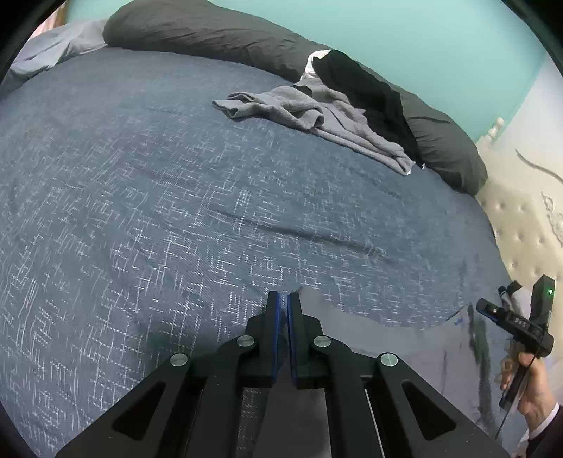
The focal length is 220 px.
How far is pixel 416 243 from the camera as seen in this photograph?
30.8cm

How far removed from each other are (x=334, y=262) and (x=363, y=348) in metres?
0.083

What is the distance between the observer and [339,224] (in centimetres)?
23.4

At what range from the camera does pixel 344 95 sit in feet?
1.587

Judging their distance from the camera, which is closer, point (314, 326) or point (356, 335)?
point (314, 326)

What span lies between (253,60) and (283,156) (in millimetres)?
486

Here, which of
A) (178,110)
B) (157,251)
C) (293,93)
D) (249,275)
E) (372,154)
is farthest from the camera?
(372,154)

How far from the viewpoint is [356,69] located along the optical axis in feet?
1.630

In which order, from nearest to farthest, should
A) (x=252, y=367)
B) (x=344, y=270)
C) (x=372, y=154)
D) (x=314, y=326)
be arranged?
(x=252, y=367)
(x=314, y=326)
(x=344, y=270)
(x=372, y=154)

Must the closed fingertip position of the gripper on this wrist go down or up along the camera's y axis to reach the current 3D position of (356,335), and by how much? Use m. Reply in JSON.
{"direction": "down", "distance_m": 0.042}

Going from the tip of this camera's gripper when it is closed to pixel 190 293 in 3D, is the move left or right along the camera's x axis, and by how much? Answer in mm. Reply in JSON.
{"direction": "left", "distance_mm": 59}

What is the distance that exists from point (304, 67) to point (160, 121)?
512mm

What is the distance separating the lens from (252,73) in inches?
18.52

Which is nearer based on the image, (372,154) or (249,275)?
(249,275)

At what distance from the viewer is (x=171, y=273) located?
129 mm

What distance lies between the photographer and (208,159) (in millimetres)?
206

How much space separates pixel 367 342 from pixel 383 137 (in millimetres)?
568

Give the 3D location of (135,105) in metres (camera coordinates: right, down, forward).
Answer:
(-0.213, -0.194, 0.214)

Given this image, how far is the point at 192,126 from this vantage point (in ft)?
0.754

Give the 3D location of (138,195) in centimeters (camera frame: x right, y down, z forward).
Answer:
(-11.8, -3.6, 14.7)

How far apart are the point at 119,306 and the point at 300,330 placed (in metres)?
0.108

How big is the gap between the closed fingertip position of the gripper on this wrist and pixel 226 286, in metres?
0.039

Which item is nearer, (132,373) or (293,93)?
(132,373)

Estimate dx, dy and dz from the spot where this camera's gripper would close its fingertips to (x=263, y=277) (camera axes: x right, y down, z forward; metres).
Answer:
(-0.014, -0.007, 0.028)

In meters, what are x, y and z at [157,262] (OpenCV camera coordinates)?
(-0.083, 0.015, 0.128)

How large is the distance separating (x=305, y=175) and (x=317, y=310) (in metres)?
0.172

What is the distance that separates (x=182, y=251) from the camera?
141 mm
